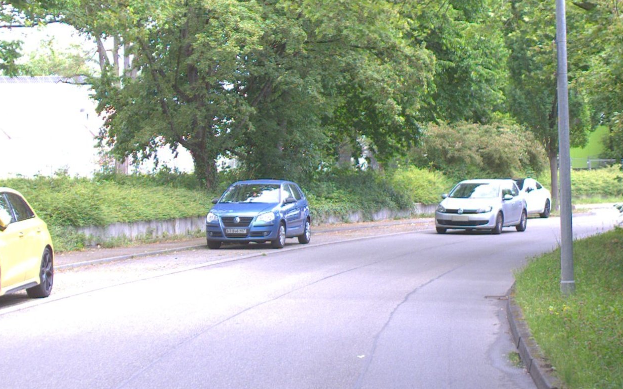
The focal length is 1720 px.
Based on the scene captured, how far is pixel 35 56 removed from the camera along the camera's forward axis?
32.0 m

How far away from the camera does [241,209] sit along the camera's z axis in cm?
3665

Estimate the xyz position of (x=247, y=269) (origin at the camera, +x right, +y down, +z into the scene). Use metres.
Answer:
(-1.09, 1.28, 29.28)

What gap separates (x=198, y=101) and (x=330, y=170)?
17.6 feet

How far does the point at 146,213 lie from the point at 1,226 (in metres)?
18.0

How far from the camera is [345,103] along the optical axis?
159 ft

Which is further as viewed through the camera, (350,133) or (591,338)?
(350,133)

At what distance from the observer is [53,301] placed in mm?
21179

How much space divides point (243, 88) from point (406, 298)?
86.7 ft

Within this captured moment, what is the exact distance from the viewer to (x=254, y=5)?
4143 centimetres

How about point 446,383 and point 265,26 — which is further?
point 265,26

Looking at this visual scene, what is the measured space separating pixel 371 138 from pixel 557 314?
42444 mm

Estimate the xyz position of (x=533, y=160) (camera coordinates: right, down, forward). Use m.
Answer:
(8.79, -1.33, 68.46)

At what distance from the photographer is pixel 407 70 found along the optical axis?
44.4 metres

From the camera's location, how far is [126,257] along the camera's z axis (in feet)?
103

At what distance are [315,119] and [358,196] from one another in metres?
6.01

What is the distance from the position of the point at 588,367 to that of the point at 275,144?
35.8 metres

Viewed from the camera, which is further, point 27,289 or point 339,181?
point 339,181

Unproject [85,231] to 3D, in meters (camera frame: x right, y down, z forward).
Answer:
(-4.62, 0.74, 34.96)

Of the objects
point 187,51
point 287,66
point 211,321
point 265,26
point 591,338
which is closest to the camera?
point 591,338

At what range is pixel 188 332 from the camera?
17.4 meters

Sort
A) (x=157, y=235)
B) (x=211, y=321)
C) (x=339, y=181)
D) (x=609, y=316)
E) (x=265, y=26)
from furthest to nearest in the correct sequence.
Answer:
(x=339, y=181), (x=265, y=26), (x=157, y=235), (x=211, y=321), (x=609, y=316)

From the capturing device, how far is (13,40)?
31882mm
